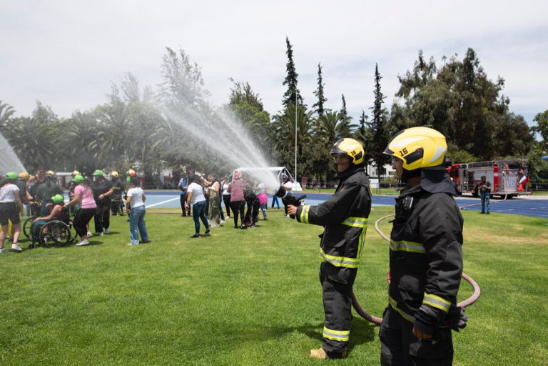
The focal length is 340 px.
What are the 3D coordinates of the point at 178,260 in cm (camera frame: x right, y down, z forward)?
(-239, 194, 863)

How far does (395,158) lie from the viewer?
2799 millimetres

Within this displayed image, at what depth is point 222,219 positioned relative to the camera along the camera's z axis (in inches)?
639

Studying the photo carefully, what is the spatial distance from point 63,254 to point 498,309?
10.1 meters

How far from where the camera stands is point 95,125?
58938 millimetres

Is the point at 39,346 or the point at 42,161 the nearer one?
the point at 39,346

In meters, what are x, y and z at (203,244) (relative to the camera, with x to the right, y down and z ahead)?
(-2.17, 1.90, 10.62)

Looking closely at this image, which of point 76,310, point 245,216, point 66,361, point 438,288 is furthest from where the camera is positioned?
point 245,216

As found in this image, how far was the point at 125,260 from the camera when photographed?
8.66 metres

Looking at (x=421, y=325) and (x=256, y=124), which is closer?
(x=421, y=325)

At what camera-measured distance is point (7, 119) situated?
51.0m

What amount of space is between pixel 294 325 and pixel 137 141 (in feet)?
184

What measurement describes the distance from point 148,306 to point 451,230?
4.94 metres

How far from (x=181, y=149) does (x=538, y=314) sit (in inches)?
1782

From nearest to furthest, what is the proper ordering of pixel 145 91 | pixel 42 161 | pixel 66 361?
pixel 66 361 < pixel 145 91 < pixel 42 161

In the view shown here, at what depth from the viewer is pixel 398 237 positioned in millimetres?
2660

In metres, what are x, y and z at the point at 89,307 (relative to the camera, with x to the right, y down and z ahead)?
(-3.00, 2.01, 5.60)

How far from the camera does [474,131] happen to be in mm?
47688

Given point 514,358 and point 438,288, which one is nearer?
point 438,288

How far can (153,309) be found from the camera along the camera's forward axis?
5488 mm

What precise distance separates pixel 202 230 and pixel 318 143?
4101 cm

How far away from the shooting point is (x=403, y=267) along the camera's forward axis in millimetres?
2650

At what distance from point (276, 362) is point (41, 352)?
2860 mm
